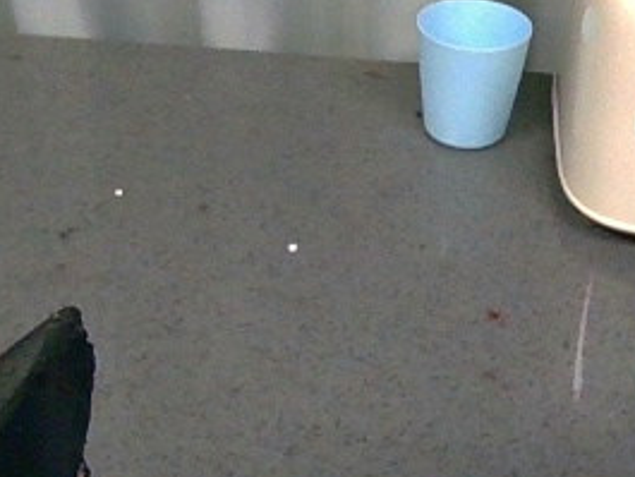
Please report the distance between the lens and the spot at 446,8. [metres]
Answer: 0.657 m
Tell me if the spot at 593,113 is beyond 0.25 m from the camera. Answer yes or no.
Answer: yes
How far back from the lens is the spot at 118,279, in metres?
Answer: 0.551 m
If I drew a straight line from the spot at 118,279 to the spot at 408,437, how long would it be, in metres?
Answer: 0.195 m
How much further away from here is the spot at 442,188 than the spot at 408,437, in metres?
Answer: 0.163 m
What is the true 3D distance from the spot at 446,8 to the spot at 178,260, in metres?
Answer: 0.260 m
